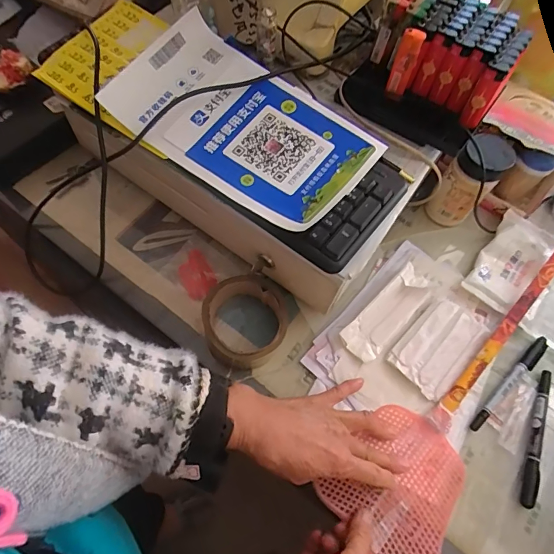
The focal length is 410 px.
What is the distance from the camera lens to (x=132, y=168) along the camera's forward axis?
48.4 cm

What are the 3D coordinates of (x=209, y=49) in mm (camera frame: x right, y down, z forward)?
(-75, -251, 439)

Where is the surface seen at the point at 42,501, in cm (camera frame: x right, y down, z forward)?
(-13.4, 12.8, 23.3)

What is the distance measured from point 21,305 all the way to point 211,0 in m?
0.390

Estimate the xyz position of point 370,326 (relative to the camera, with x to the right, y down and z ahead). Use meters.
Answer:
(0.101, 0.054, 0.464)

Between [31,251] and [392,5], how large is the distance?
1.743 feet

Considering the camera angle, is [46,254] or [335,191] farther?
[46,254]

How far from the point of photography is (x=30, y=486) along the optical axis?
22.5 cm

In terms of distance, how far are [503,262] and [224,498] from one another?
883 mm

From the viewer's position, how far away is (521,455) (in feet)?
1.434

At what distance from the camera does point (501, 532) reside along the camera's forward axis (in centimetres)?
41.4

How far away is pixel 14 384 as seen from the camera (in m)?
0.270

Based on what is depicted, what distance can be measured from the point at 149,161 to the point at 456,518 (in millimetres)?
467

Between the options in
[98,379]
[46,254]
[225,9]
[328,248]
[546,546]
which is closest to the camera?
[98,379]

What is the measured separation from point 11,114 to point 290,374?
19.31 inches

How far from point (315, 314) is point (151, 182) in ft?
0.823

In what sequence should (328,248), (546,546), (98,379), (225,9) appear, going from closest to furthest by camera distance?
(98,379), (328,248), (546,546), (225,9)

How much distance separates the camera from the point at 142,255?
1.649 feet

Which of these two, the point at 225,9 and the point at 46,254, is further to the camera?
the point at 46,254

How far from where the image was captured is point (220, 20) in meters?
0.481

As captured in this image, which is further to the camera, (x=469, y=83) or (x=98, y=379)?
(x=469, y=83)

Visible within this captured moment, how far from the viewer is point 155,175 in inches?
18.05

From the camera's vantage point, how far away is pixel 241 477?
1062mm
